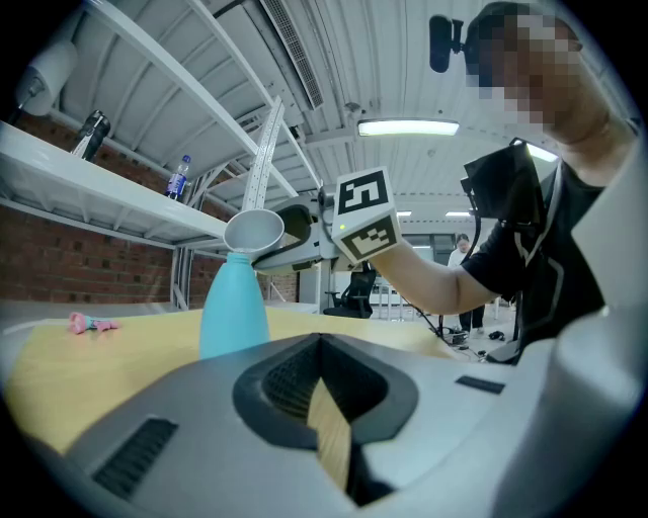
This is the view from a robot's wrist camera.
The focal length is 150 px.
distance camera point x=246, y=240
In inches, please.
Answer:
8.2
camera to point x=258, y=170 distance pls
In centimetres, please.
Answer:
61.6
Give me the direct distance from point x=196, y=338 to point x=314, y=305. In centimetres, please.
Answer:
128.6
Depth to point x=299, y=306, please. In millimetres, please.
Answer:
1350
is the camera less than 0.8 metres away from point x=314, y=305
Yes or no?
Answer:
No.
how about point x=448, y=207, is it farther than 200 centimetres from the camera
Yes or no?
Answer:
Yes.
